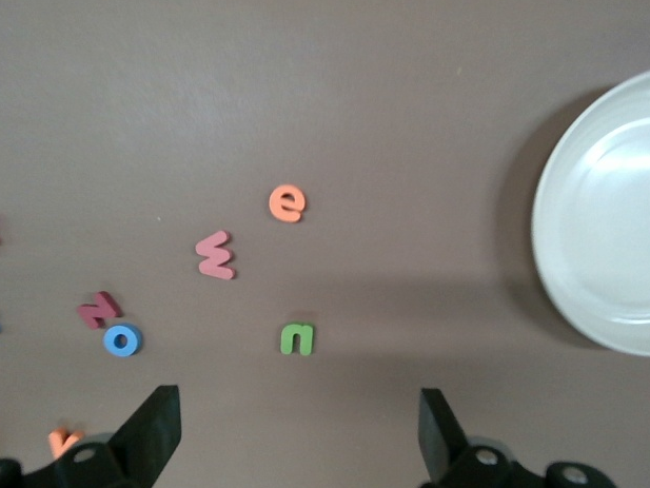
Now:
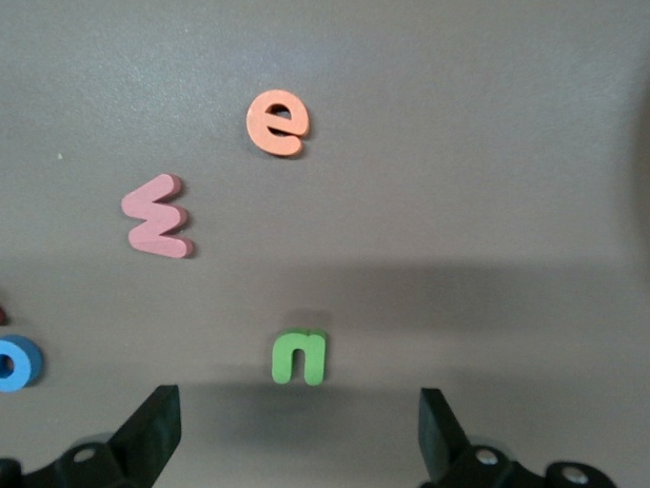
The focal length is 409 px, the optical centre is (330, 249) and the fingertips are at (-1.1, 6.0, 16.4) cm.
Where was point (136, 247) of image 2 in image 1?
[202, 272]
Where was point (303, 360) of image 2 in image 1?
[299, 340]
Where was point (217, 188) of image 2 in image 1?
[250, 238]
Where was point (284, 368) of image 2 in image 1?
[288, 345]
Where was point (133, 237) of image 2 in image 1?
[201, 267]
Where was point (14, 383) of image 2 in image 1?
[126, 351]
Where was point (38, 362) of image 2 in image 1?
[140, 339]
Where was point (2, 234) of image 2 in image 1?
[123, 263]
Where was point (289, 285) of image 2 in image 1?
[292, 295]
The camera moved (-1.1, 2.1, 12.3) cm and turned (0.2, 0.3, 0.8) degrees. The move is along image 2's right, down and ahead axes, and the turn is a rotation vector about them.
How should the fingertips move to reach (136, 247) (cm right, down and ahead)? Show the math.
In image 1: (202, 272)
Lens distortion: small
With the camera's turn undone = (202, 272) rotated by (-0.2, -0.3, -0.8) degrees = (200, 275)
Disparity in x = 200 - 136 = 64 px
Pixels from centre = 200 - 330 = -130 px
Depth = (focal length · move right - pixels from centre · move ahead) / disparity = (409 · (-1.1) - (-130) · 12.3) / 64 = (-449.9 - (-1599)) / 64 = 1149.1 / 64 = 18.0 cm
Right of the camera = (x - centre x) · depth / focal length = (136 - 330) · 18.0 / 409 = -8.5 cm
Down from the camera = (y - centre y) · depth / focal length = (247 - 249) · 18.0 / 409 = -0.1 cm
From the fingertips = (right, down, depth) - fingertips = (-8.5, -0.1, 18.0) - (-1.1, 6.0, 16.4) = (-7.4, -6.1, 1.6) cm
Between the fingers? no
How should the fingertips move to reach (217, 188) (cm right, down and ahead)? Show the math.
In image 1: (250, 238)
Lens distortion: small
With the camera's turn undone = (250, 238) rotated by (-0.2, -0.3, -0.8) degrees = (248, 241)
Disparity in y = 241 - 188 = 53 px
Pixels from centre = 241 - 249 = -8 px
Depth = (focal length · move down - pixels from centre · move ahead) / disparity = (409 · 2.1 - (-8) · 12.3) / 53 = (858.9 - (-98.4)) / 53 = 957.3 / 53 = 18.1 cm
Right of the camera = (x - centre x) · depth / focal length = (217 - 330) · 18.1 / 409 = -5.0 cm
Down from the camera = (y - centre y) · depth / focal length = (188 - 249) · 18.1 / 409 = -2.7 cm
From the fingertips = (right, down, depth) - fingertips = (-5.0, -2.7, 18.1) - (-1.1, 6.0, 16.4) = (-3.9, -8.7, 1.7) cm
Between the fingers? no
